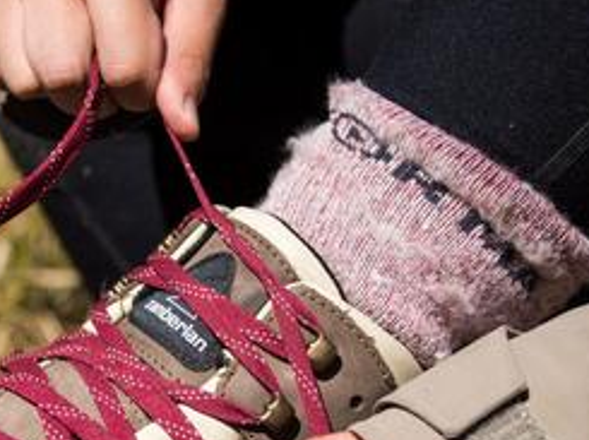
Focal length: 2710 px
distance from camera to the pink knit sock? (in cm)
Measured from the camera, the pink knit sock is 100.6 centimeters away.
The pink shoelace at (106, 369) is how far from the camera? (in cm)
The distance between the lens and the pink shoelace at (106, 369) is 102.9 centimeters.
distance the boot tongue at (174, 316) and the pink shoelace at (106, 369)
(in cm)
The real-world distance between the boot tongue at (174, 316) and the pink shoelace at (106, 369) is approximately 3.3 centimeters.
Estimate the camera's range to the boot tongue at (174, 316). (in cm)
The range from the camera to the boot tongue at (174, 316) is 103.4 centimeters.
